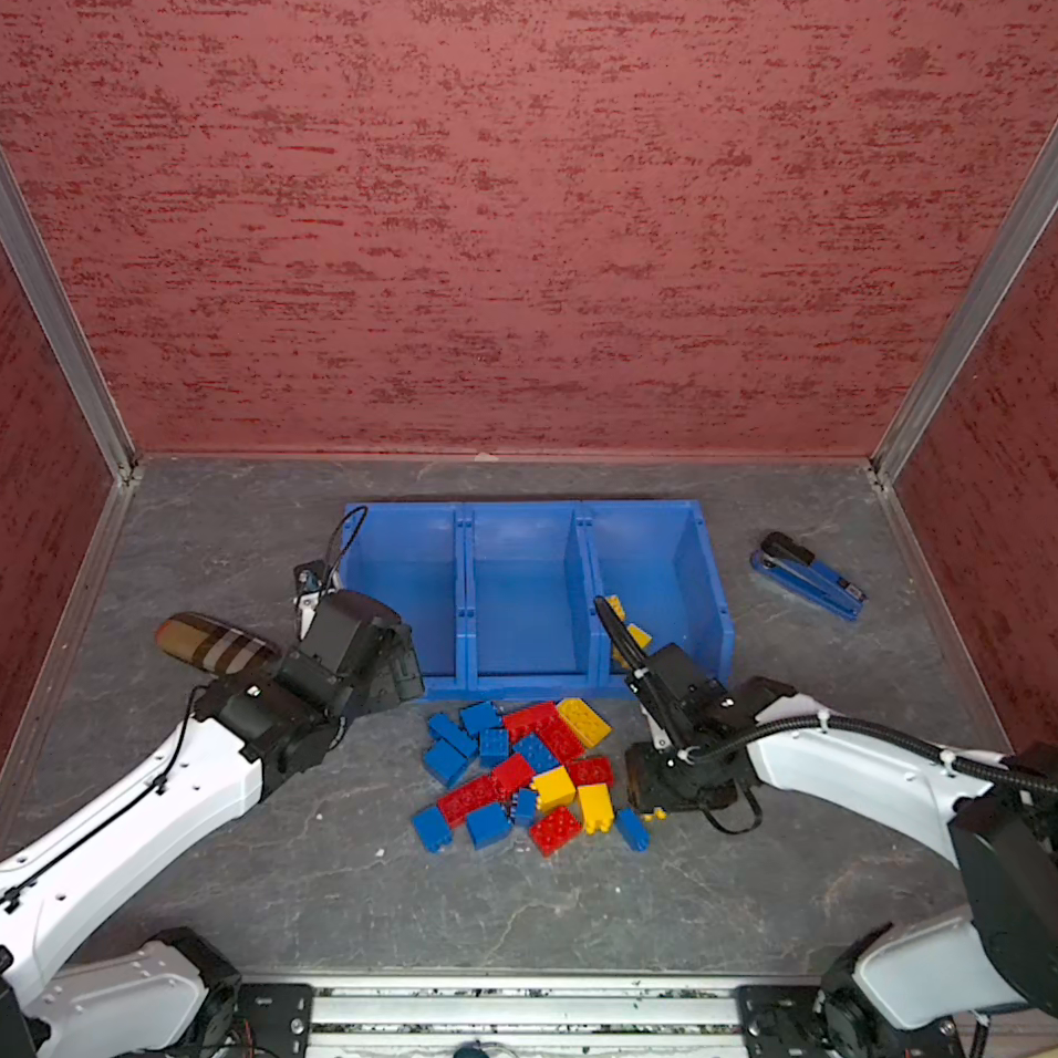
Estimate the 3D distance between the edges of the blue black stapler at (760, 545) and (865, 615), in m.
0.159
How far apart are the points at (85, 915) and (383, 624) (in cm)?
27.0
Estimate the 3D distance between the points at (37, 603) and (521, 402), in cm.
71.5
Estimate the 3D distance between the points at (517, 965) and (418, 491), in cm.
65.3
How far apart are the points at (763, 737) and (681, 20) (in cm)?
68.5
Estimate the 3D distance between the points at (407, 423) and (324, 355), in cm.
16.9
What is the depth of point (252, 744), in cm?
54.0
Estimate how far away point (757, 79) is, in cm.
83.6
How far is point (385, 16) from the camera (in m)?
0.788
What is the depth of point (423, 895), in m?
0.840
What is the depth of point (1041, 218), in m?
0.937
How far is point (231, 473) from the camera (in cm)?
123.7
